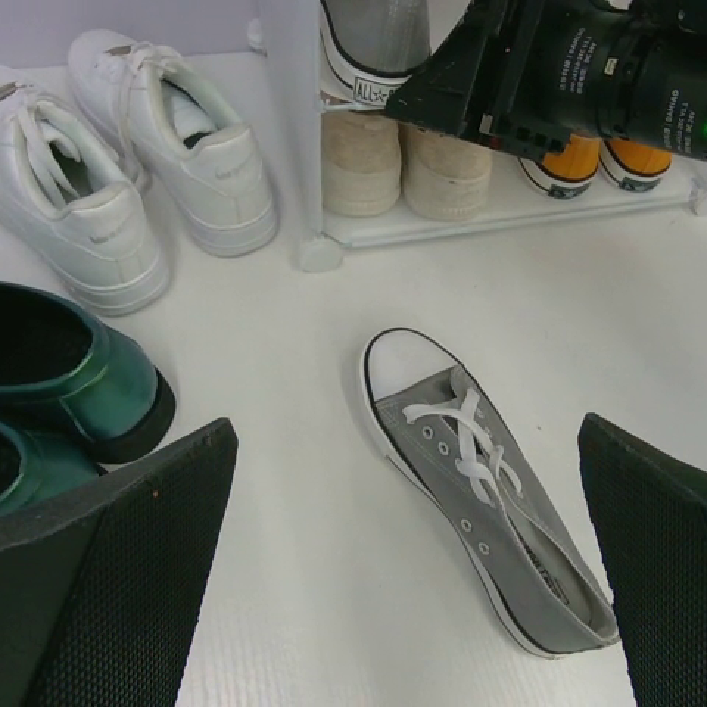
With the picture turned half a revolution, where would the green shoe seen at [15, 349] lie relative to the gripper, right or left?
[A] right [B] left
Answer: [A]
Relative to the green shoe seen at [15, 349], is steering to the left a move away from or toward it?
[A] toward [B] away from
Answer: [A]
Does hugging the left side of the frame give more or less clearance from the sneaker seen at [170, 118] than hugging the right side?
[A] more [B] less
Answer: [B]
